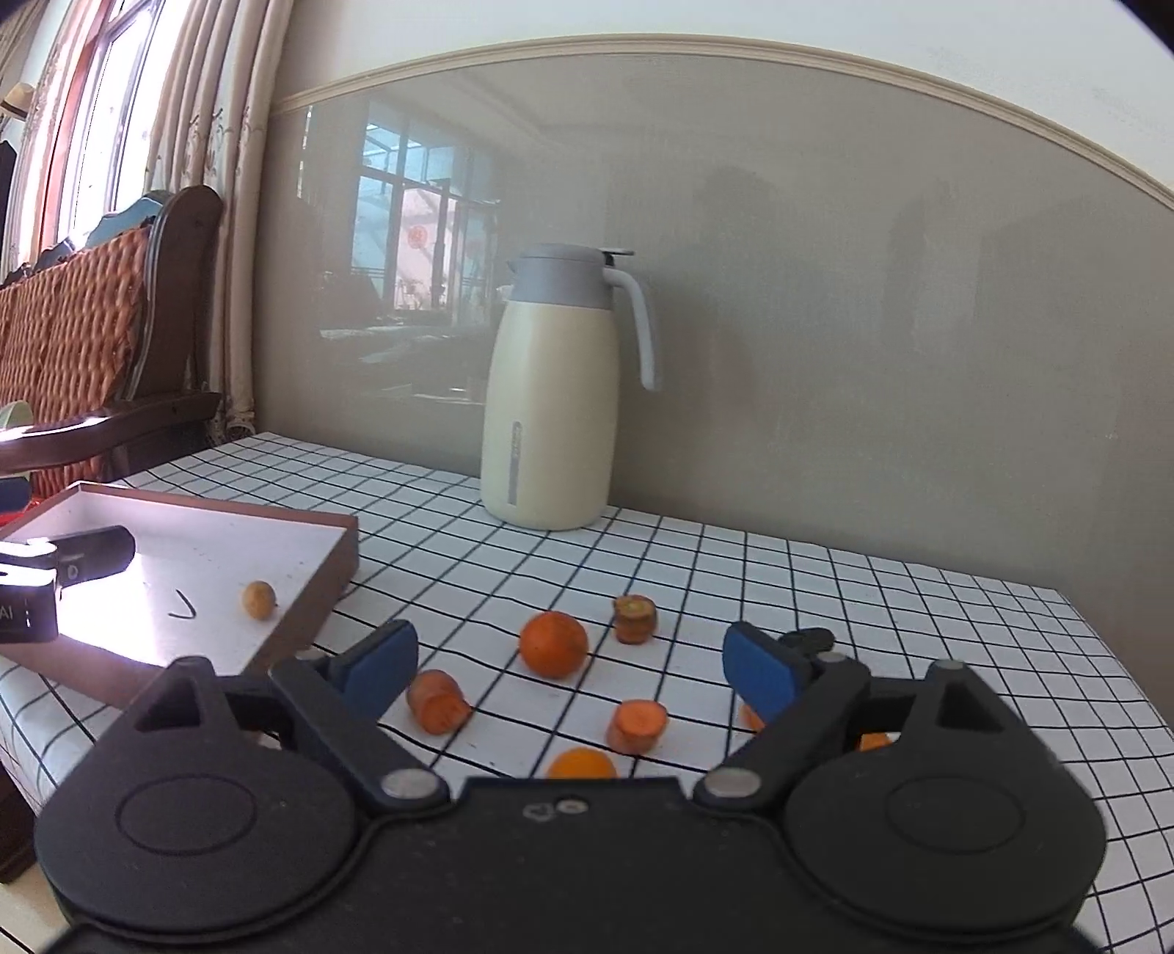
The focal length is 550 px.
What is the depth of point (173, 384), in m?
0.662
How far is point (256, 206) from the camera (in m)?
0.666
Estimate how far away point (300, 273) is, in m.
0.696
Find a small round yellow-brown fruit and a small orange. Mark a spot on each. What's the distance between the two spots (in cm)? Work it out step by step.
Small round yellow-brown fruit: pixel (258, 597), depth ≈ 31.8 cm
Small orange: pixel (552, 643), depth ≈ 31.1 cm
Gap across the image ≈ 19.8 cm
Depth gap = 31.8 - 31.1 = 0.7 cm
Distance = √(gap across the image² + depth gap²) = √(19.8² + 0.7²) = 19.8 cm
